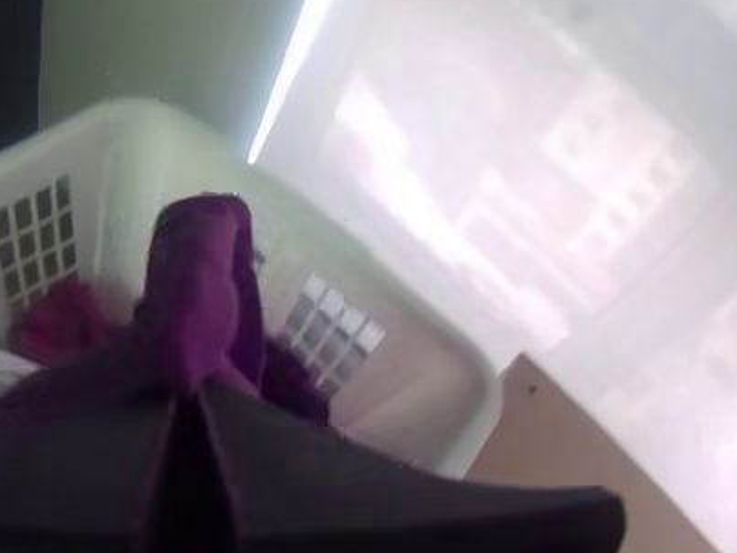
Operator: The spot at <39, 354> closer than the spot at <0, 158>?
Robot: No
Operator: The spot at <256, 191> closer than the spot at <430, 32>?
Robot: Yes
Operator: distance camera the spot at <333, 350>
(in cm) A rough figure will do. Number only.
Robot: 53
Operator: How far into the scene is the spot at <97, 262>, counting from the camera (cm)? A rough figure will do. Number only.
Robot: 58
Operator: please estimate depth for the spot at <123, 215>
(in cm) A rough figure will do. Number only.
Robot: 55
Operator: How far do you reckon the spot at <123, 215> is from the spot at <97, 262> (cm)? A rough figure will do. Number only.
Robot: 6
